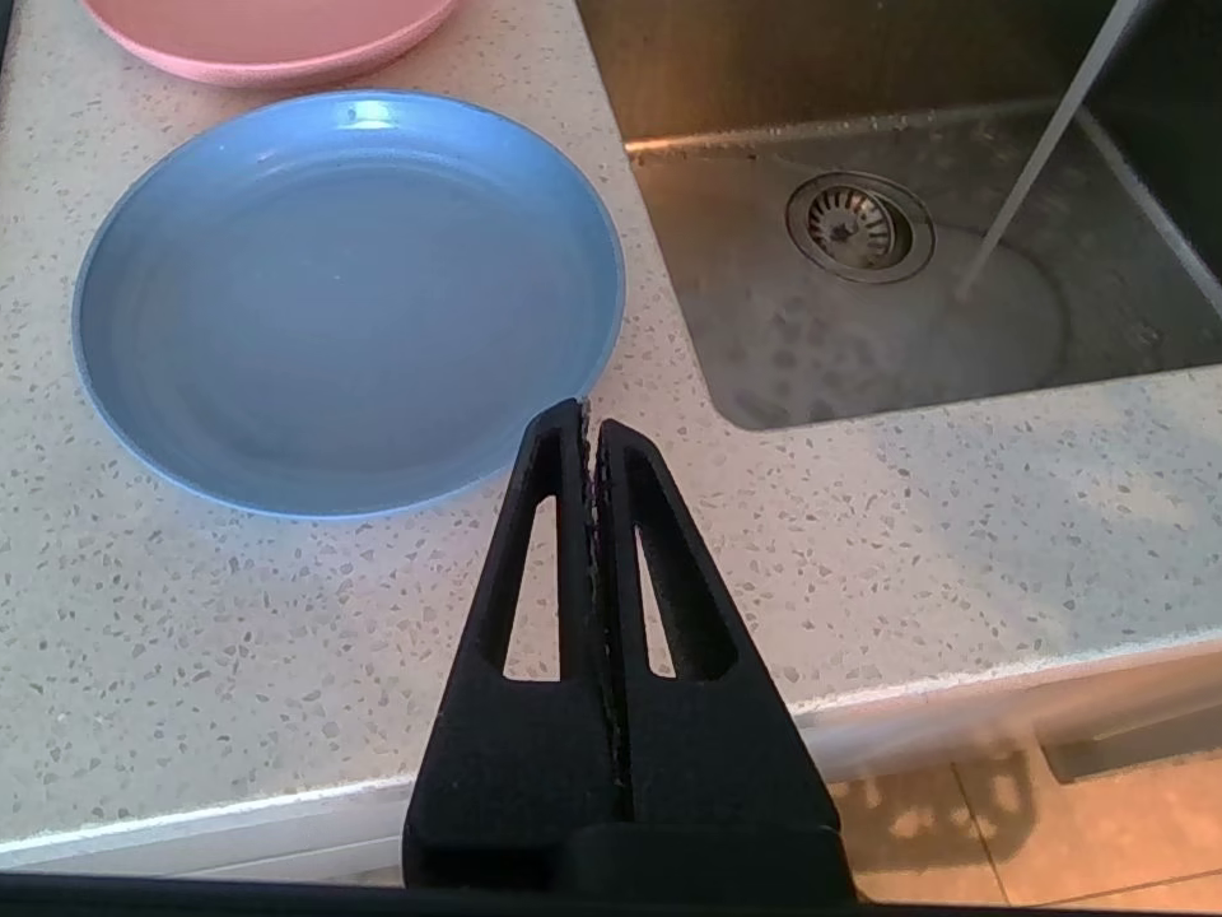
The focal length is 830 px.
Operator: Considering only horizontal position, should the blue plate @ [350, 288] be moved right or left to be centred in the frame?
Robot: right
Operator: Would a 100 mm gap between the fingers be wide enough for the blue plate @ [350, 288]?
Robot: nope
